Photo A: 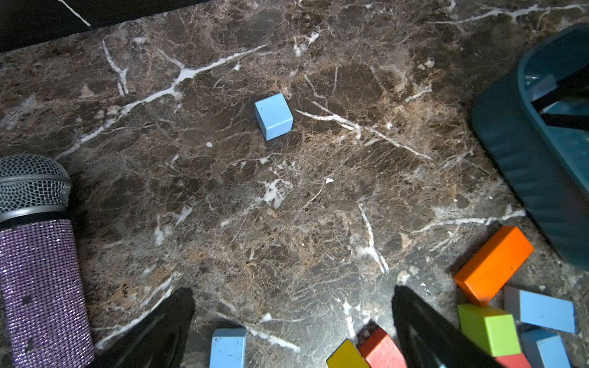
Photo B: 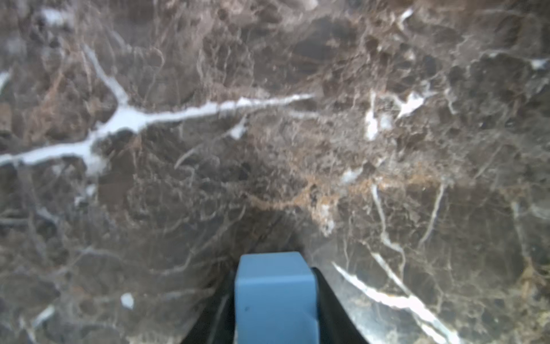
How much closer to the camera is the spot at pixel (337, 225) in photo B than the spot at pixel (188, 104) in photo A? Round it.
13 cm
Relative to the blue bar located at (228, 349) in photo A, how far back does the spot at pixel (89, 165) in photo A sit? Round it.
3 cm
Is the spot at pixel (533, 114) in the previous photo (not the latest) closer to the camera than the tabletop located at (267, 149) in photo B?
no
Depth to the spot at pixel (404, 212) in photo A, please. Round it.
23 cm
